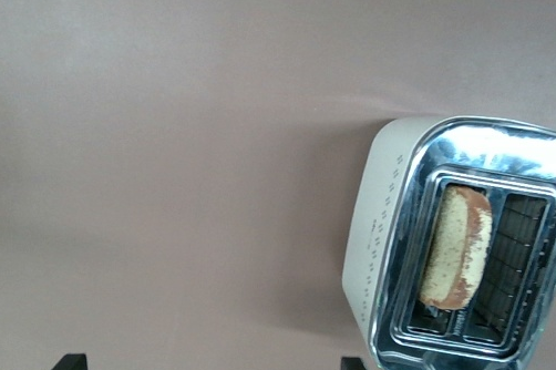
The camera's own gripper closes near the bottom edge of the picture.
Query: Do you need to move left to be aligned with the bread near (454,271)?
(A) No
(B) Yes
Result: (A)
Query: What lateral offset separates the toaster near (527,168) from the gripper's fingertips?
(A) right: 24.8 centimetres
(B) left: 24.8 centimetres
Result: (A)
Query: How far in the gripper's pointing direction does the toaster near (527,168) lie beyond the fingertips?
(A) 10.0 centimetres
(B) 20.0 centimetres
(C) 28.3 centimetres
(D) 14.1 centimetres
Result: (B)
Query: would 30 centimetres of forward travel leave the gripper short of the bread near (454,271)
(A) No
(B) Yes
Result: (A)
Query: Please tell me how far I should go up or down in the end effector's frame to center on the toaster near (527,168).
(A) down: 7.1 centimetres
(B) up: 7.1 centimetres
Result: (B)
